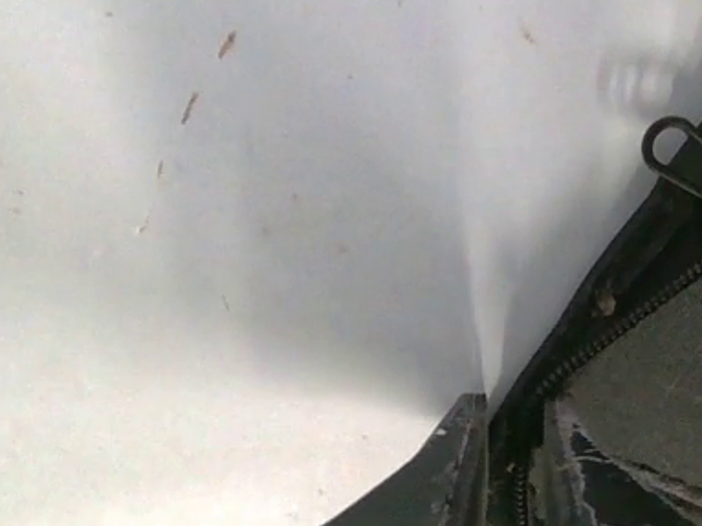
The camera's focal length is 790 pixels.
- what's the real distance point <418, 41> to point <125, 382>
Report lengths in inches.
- 3 in
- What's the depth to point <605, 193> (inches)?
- 6 in
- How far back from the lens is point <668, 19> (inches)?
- 5 in
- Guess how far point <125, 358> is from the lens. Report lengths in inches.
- 5 in
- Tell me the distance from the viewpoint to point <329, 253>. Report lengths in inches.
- 5 in
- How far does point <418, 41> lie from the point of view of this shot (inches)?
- 5 in
